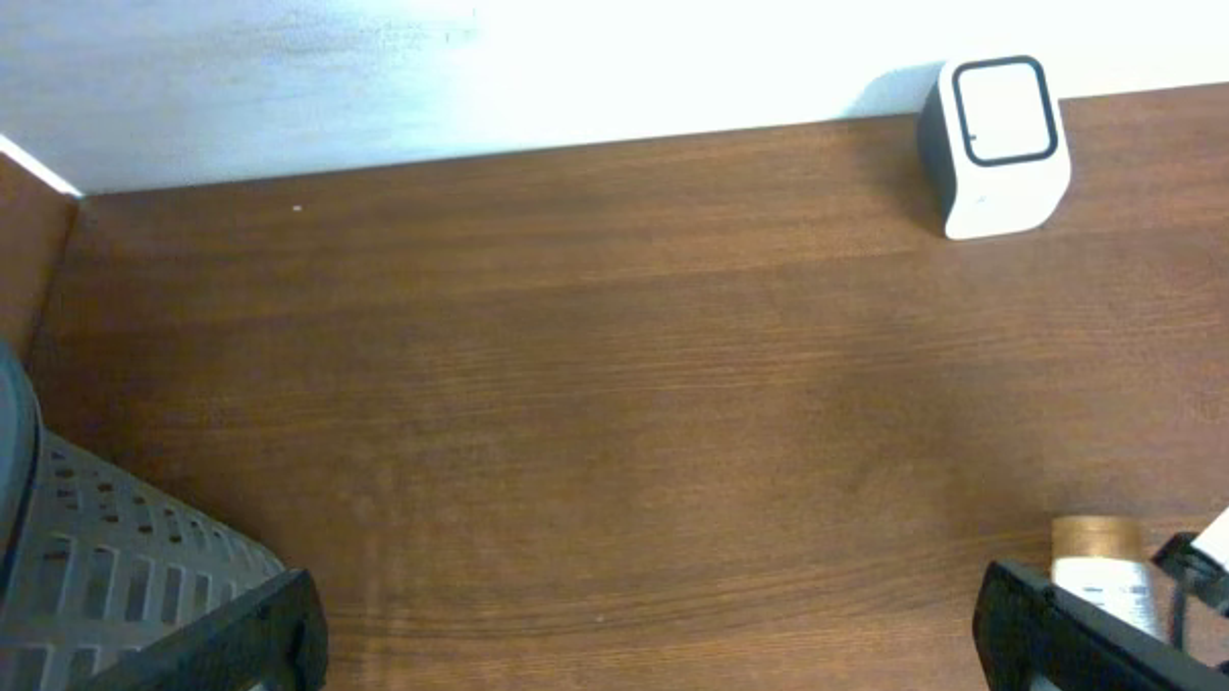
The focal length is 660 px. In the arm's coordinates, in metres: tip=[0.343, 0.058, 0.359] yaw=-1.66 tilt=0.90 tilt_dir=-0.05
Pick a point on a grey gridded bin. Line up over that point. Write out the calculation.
Grey gridded bin: at (125, 563)
Where the gripper would land: (679, 662)
Offset right in the image ≈ -0.234 m
Offset up in the image ≈ 0.030 m
Image right, in the arm's axes = (cos(yaw), sin(yaw)) = (cos(-1.66), sin(-1.66)) = (-0.089, -0.996)
Image up, in the arm's axes = (-sin(yaw), cos(yaw)) = (0.996, -0.089)
Move = offset right · image right + offset up · image up = -0.234 · (-0.089, -0.996) + 0.030 · (0.996, -0.089) = (0.051, 0.230) m
New position = tip + move = (0.343, 0.058) + (0.051, 0.230) = (0.394, 0.288) m
Length of the move = √(0.051² + 0.230²) = 0.236 m
Lined up to begin with (within 0.02 m)? 0.236 ≥ 0.02, so no
